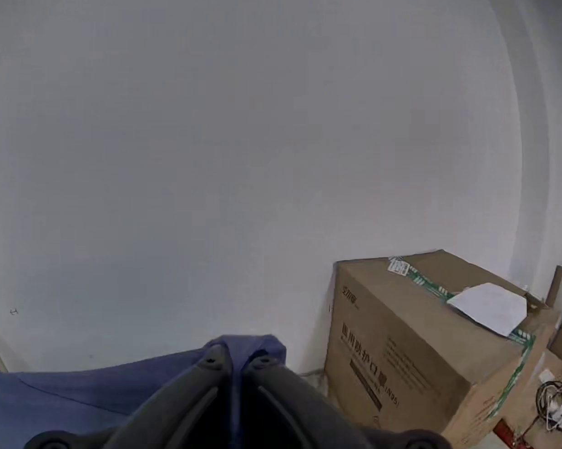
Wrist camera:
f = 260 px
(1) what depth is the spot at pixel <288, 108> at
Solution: roughly 737mm
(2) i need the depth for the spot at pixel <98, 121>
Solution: roughly 590mm
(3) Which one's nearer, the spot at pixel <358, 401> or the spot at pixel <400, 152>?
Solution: the spot at pixel <358, 401>
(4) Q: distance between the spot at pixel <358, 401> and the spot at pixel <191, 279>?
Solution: roughly 676mm
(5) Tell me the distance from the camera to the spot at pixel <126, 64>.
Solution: roughly 576mm
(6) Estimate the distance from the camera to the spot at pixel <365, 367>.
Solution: roughly 672mm
